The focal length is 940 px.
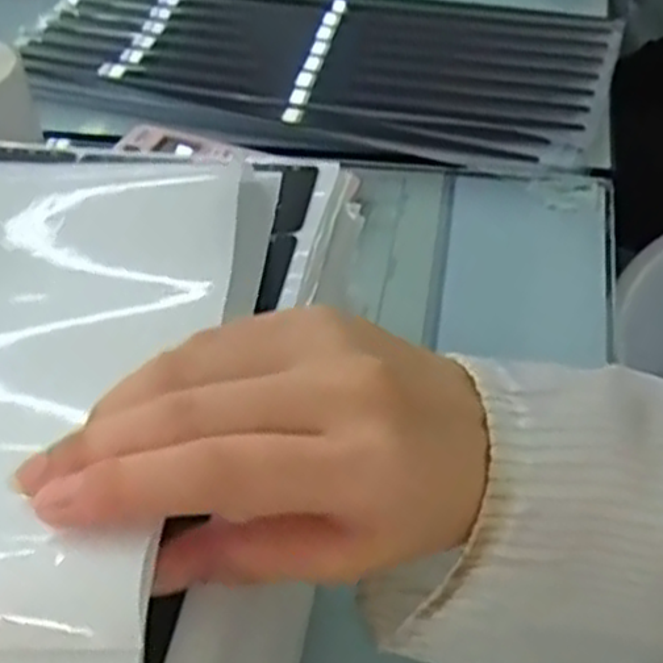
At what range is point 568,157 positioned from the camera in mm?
630

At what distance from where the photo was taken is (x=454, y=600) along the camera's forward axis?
0.960 feet

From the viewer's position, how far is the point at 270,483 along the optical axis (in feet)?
0.757

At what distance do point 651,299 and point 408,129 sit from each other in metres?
0.442

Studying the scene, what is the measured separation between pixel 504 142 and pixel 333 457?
456mm

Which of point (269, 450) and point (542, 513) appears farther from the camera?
point (542, 513)

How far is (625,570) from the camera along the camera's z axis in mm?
289

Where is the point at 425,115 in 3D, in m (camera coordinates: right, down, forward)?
(0.067, -0.155, 0.678)

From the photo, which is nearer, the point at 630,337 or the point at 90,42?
the point at 90,42

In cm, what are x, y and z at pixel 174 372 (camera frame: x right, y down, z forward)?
(-4.2, 1.1, 25.2)

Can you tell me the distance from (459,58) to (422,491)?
553 mm

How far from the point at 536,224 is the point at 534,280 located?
0.128 feet

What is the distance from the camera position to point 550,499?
0.275m

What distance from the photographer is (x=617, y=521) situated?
0.280 metres

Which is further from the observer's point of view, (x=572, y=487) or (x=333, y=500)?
(x=572, y=487)

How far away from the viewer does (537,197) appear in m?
0.625

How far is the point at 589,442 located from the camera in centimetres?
28.5

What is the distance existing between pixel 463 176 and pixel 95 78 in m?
0.314

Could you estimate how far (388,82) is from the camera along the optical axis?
0.709 meters

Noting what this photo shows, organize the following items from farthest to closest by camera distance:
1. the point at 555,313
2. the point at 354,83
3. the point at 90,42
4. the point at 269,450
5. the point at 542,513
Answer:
1. the point at 90,42
2. the point at 354,83
3. the point at 555,313
4. the point at 542,513
5. the point at 269,450

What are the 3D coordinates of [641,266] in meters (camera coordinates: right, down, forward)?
(0.322, -0.068, 0.979)

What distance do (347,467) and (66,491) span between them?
0.228 feet

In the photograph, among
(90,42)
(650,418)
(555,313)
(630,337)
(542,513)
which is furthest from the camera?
(630,337)
